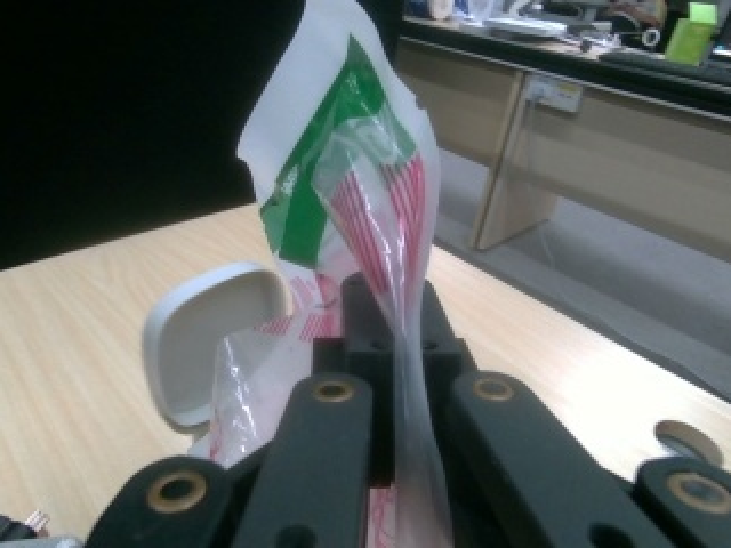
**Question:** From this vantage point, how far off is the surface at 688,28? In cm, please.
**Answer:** 158.2 cm

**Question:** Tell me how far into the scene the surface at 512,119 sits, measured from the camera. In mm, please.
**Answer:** 1625 mm

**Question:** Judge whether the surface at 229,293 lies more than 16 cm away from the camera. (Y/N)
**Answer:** Y

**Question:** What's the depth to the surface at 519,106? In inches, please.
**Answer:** 62.9 in

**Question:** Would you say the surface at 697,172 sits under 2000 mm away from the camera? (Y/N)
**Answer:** Y

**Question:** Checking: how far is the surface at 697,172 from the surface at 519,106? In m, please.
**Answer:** 0.528 m

